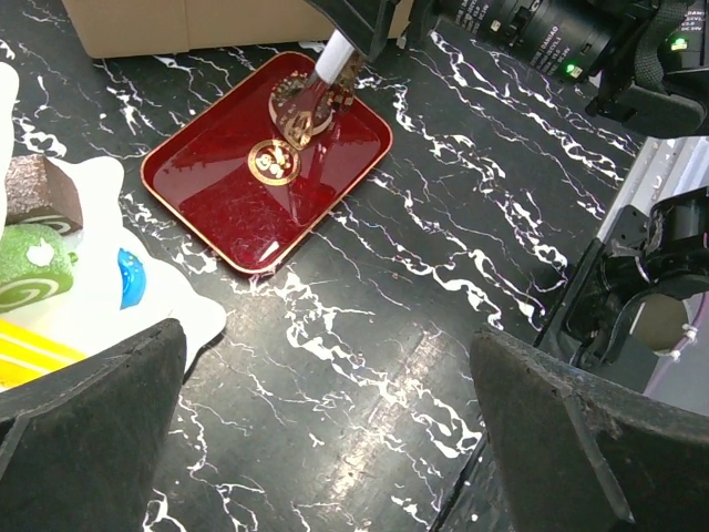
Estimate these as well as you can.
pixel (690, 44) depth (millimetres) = 280
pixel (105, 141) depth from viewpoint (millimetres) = 478
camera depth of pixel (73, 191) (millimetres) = 306
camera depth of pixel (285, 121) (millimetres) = 516
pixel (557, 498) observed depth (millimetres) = 92
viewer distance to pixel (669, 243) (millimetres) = 454
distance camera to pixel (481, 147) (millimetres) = 590
